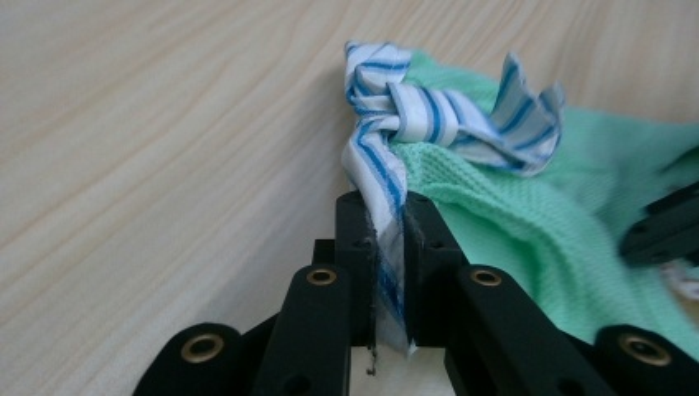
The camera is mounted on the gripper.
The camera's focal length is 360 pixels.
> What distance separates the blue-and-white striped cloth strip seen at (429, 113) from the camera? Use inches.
5.2in
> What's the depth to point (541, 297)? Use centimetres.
12.2cm
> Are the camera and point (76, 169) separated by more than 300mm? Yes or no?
no
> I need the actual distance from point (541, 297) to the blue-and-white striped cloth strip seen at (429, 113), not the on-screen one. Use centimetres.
7.6cm
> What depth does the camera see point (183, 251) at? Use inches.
5.4in
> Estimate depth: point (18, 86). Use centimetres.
16.1cm
